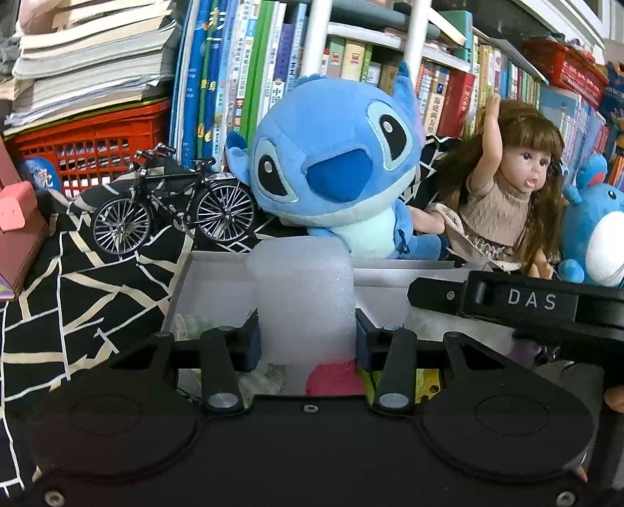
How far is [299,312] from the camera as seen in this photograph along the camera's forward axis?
119mm

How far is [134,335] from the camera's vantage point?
185 millimetres

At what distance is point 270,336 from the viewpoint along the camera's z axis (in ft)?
0.39

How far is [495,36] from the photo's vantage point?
0.983 ft

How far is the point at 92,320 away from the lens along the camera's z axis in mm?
183

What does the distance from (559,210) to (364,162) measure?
0.30 m

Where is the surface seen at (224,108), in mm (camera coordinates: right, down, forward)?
(-89, -144, 271)

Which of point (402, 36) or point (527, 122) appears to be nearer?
point (527, 122)

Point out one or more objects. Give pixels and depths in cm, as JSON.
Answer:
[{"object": "blue plush toy", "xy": [331, 163], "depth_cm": 19.3}, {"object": "model bicycle", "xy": [175, 206], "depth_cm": 27.5}, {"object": "red crate", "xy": [89, 144], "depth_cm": 23.2}, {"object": "shallow white box", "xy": [390, 271], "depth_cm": 25.9}, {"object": "long-haired doll", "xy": [507, 195], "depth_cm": 29.5}, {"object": "black patterned cloth", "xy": [97, 288], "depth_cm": 21.2}]

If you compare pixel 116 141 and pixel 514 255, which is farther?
pixel 514 255

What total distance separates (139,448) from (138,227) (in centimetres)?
26.9

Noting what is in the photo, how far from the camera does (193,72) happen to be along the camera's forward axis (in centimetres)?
23.9

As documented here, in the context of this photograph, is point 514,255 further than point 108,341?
Yes

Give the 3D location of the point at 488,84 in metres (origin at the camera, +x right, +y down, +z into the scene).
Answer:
(0.287, -0.262, 0.351)

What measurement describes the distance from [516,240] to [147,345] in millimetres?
407

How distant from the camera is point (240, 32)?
229mm

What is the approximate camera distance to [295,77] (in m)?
0.28

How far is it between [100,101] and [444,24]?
15.76 inches
